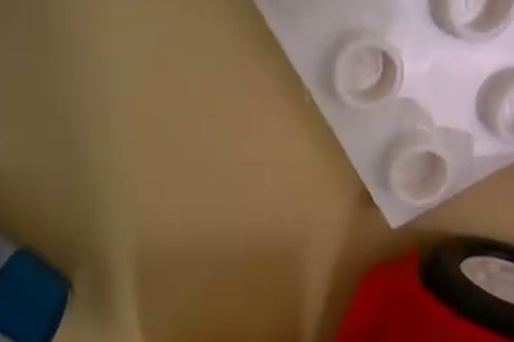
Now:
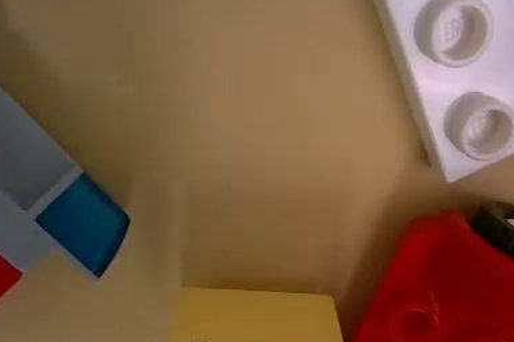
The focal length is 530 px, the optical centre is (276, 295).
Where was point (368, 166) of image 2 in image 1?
[310, 216]
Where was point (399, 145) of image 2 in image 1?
[339, 190]
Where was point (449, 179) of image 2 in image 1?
[393, 225]
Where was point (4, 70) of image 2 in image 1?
out of view
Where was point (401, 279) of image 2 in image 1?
[355, 333]
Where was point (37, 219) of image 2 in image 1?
out of view
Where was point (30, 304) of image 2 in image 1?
out of view
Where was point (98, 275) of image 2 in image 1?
out of view
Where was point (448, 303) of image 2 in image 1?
out of view
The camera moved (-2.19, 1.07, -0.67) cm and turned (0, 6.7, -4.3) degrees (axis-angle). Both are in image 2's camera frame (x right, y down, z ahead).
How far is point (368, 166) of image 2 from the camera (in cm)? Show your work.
Same point in image 1: (310, 216)
Lens distortion: small
With the camera's turn undone = (310, 216) rotated by (0, -6.7, 4.3) degrees = (254, 217)
Disparity in x = 254 - 368 = -114 px
Pixels from centre = 254 - 276 = -22 px
Depth = (focal length × move right - pixels from centre × move ahead) / disparity = (530 × (-2.19) - (-22) × (-0.67)) / (-114) = (-1160.7 - 14.74) / (-114) = -1175.44 / (-114) = 10.3 cm
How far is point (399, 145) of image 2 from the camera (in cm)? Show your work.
Same point in image 1: (339, 190)
Lens distortion: small
With the camera's turn undone = (339, 190) rotated by (0, -6.7, 4.3) degrees = (284, 193)
Disparity in x = 284 - 399 = -115 px
Pixels from centre = 284 - 276 = 8 px
Depth = (focal length × move right - pixels from centre × move ahead) / disparity = (530 × (-2.19) - 8 × (-0.67)) / (-115) = (-1160.7 - (-5.36)) / (-115) = -1155.34 / (-115) = 10.0 cm
